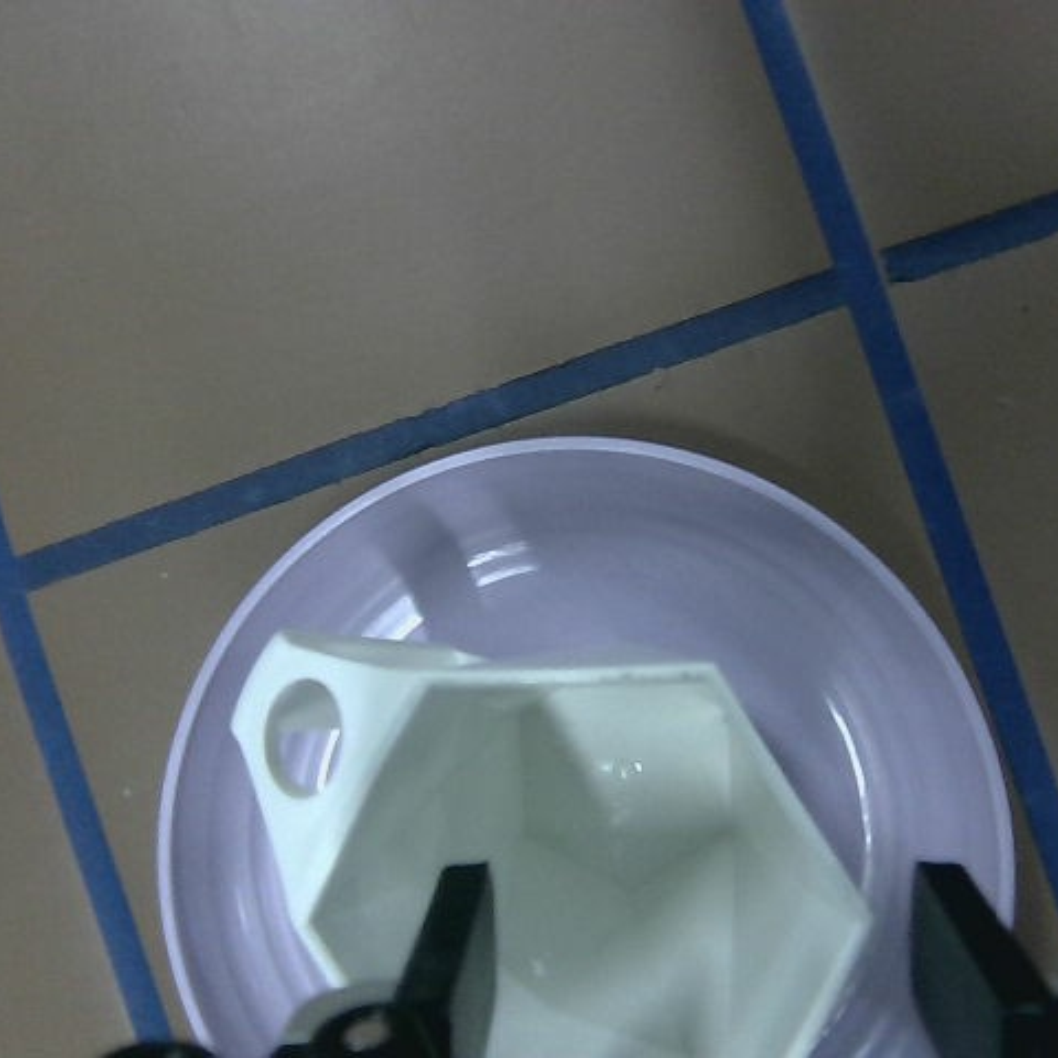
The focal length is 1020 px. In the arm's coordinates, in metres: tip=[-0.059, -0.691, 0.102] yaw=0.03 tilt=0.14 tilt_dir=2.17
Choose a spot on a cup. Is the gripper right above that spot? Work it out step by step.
Cup: pixel (580, 862)
Going straight down, the gripper lands at: (710, 788)
Error right in the picture: about -0.030 m
Error up in the picture: about -0.017 m
Picture right, in the arm's axes = (cos(yaw), sin(yaw)) = (cos(0.03), sin(0.03)) = (1.000, 0.030)
Picture up, in the arm's axes = (-sin(yaw), cos(yaw)) = (-0.030, 1.000)
Move = error right * picture right + error up * picture up = -0.030 * (1.000, 0.030) + (-0.017) * (-0.030, 1.000) = (-0.029, -0.018) m
Goal = tip + move = (-0.059, -0.691) + (-0.029, -0.018) = (-0.088, -0.709) m
Distance to move = sqrt((-0.029)^2 + (-0.018)^2) = 0.034 m
Lined up (within 0.02 m)? 0.034 >= 0.02, so no
